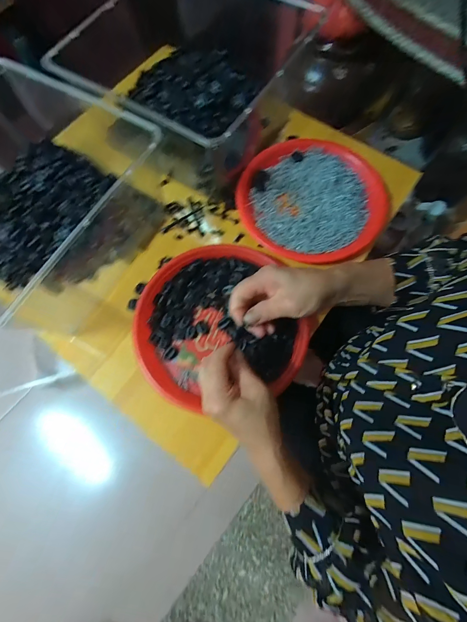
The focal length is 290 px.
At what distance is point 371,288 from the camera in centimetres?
33.8

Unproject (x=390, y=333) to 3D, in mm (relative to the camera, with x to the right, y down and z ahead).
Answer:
(160, 23, 294)

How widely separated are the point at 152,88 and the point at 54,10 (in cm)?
74.5

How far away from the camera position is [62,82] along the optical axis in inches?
14.89

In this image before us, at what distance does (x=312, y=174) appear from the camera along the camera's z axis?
0.48 meters

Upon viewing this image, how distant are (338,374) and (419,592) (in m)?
0.22

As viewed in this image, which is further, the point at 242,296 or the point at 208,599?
the point at 208,599

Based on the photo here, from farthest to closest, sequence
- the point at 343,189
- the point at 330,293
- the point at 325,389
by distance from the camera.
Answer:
the point at 343,189 → the point at 325,389 → the point at 330,293

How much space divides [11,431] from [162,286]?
1.50m

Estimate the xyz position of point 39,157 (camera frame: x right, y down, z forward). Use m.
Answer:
(-0.321, -0.253, 0.478)

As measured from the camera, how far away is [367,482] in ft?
0.80

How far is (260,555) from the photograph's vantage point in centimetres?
76.4

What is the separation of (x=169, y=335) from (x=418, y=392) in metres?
0.30

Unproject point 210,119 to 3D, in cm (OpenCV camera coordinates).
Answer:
(-3.7, -30.8, 46.6)

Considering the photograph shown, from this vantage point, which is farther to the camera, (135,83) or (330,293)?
(135,83)

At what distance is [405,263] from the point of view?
1.155 feet

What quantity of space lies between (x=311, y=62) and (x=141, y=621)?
166.8 centimetres

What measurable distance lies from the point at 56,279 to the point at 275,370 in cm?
35.2

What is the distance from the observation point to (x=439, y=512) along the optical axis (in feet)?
0.63

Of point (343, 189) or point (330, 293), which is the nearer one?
point (330, 293)

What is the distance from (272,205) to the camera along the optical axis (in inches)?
18.93

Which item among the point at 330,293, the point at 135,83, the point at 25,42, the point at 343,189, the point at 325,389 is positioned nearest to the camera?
the point at 330,293

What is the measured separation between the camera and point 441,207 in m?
0.91
